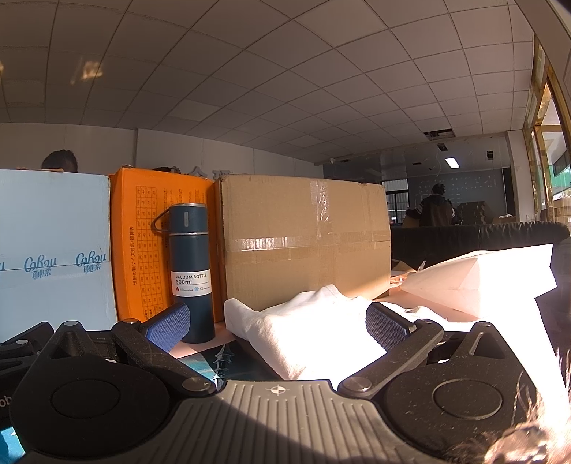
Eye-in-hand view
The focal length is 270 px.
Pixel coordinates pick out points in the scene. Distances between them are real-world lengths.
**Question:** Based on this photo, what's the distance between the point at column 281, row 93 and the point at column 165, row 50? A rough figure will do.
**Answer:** approximately 153 centimetres

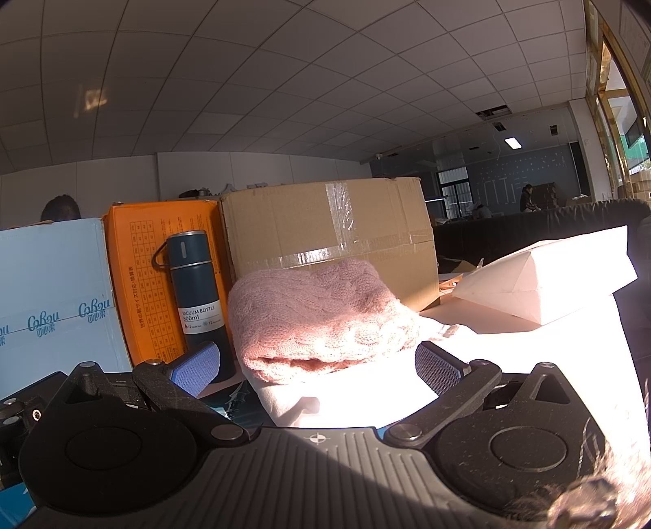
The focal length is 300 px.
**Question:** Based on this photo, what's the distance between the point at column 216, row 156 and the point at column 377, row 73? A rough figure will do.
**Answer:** approximately 261 centimetres

